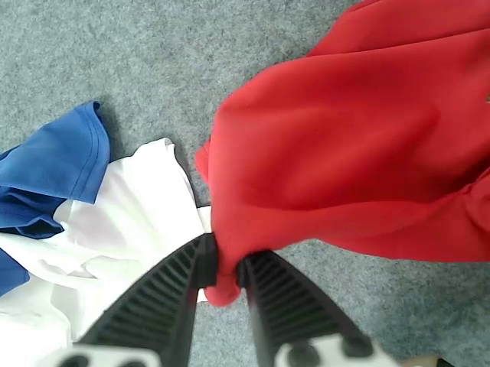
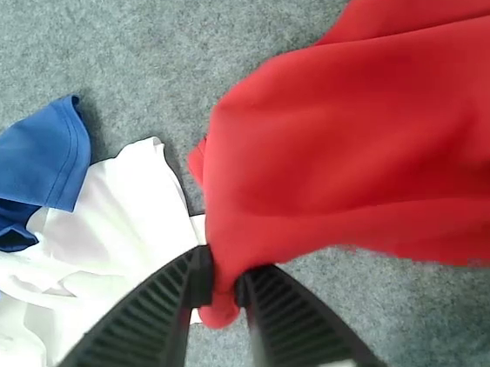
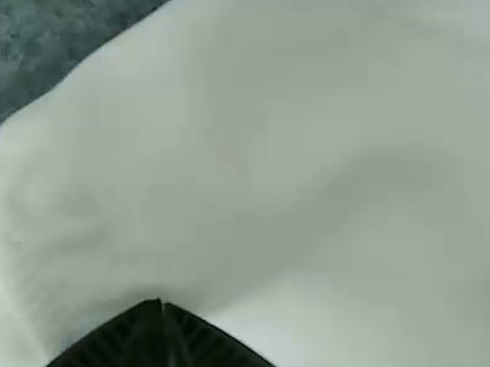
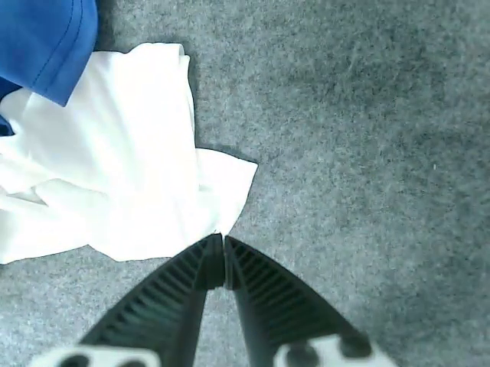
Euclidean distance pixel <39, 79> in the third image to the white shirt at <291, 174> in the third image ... 7 cm.
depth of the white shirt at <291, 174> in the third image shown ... 14 cm.
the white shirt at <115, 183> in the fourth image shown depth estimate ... 20 cm.
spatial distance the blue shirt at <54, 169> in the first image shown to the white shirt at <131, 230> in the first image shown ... 7 cm.
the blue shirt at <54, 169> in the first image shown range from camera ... 25 cm.
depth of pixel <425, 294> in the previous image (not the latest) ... 14 cm.
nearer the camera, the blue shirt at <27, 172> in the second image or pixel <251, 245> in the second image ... Pixel <251, 245> in the second image.
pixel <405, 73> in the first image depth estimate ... 19 cm.
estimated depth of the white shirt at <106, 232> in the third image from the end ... 27 cm.
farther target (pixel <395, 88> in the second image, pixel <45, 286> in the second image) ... Pixel <45, 286> in the second image.
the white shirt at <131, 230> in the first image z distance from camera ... 27 cm.
